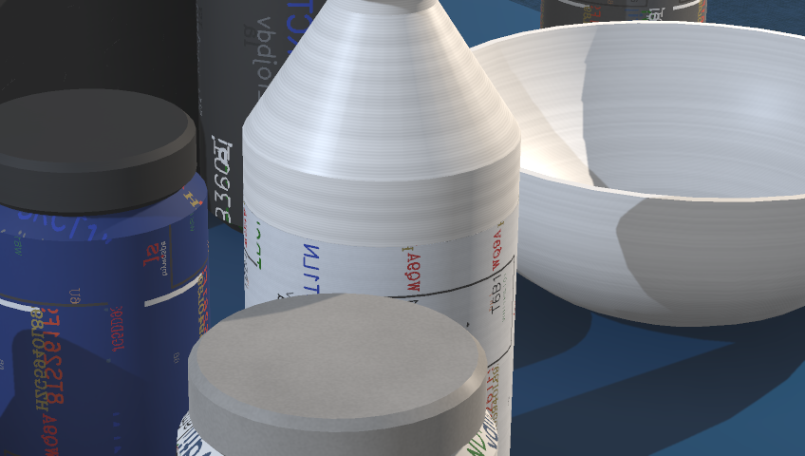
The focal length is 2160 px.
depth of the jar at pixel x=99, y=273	0.564 m
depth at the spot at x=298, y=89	0.513 m
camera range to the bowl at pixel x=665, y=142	0.790 m
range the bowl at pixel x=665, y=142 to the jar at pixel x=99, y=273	0.289 m
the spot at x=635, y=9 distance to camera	0.829 m
